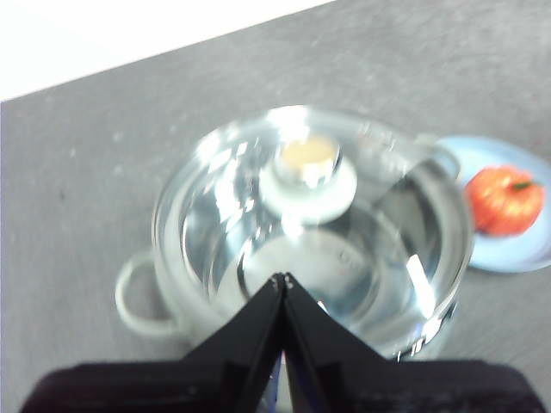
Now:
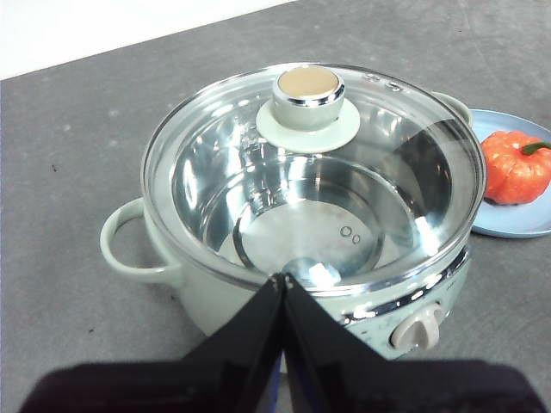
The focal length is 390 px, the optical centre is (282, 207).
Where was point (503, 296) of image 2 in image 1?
[490, 329]
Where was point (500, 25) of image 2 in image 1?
[496, 41]
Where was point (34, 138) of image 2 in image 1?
[41, 164]
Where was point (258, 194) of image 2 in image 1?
[259, 228]
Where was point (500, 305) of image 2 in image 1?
[488, 338]
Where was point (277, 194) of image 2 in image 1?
[277, 227]
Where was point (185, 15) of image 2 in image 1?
[185, 30]
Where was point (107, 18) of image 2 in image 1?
[108, 37]
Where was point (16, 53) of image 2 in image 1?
[19, 74]
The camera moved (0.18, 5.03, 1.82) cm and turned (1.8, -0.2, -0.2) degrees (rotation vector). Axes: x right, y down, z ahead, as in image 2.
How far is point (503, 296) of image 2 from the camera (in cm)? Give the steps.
Match in image 1: (490, 329)
Lens distortion: small
With the camera's turn undone = (490, 329) rotated by (-1.8, 0.2, 0.2) degrees = (493, 344)
Disparity in y = 344 - 296 = 48 px
Pixels from centre = 344 - 207 = 137 px
Depth = (focal length * move down - pixels from centre * move ahead) / disparity = (390 * 5.03 - 137 * 1.82) / 48 = (1961.7 - 249.34) / 48 = 1712.36 / 48 = 35.7 cm
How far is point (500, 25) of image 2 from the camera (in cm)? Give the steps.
Match in image 1: (496, 41)
Lens distortion: small
With the camera's turn undone = (496, 41) rotated by (-1.8, 0.2, 0.2) degrees = (496, 56)
Disparity in y = 56 - 25 = 31 px
Pixels from centre = 56 - 207 = -151 px
Depth = (focal length * move down - pixels from centre * move ahead) / disparity = (390 * 5.03 - (-151) * 1.82) / 31 = (1961.7 - (-274.82)) / 31 = 2236.52 / 31 = 72.1 cm
